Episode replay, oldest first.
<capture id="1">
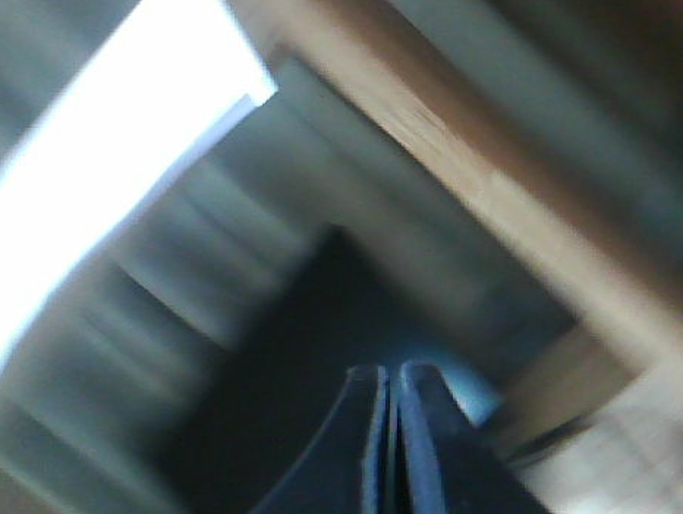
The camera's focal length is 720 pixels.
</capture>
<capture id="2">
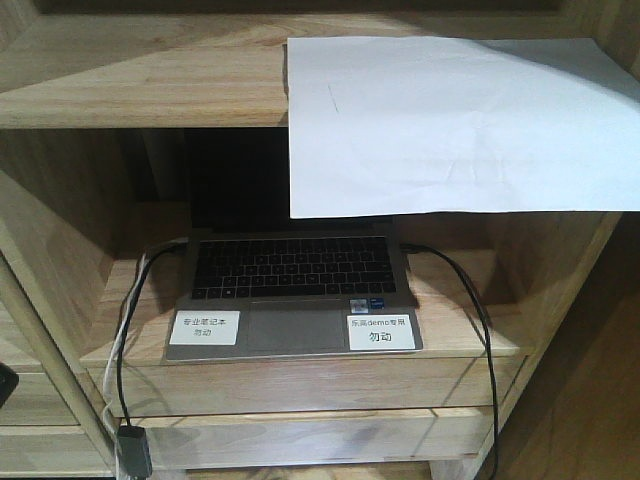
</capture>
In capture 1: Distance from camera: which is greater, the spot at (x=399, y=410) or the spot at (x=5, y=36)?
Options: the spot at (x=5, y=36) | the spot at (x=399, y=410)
the spot at (x=5, y=36)
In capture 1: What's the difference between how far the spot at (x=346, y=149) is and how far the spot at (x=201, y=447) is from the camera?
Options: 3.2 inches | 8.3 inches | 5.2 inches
8.3 inches
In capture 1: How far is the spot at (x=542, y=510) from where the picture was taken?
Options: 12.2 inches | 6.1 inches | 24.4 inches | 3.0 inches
3.0 inches
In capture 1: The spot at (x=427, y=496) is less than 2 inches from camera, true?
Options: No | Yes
No
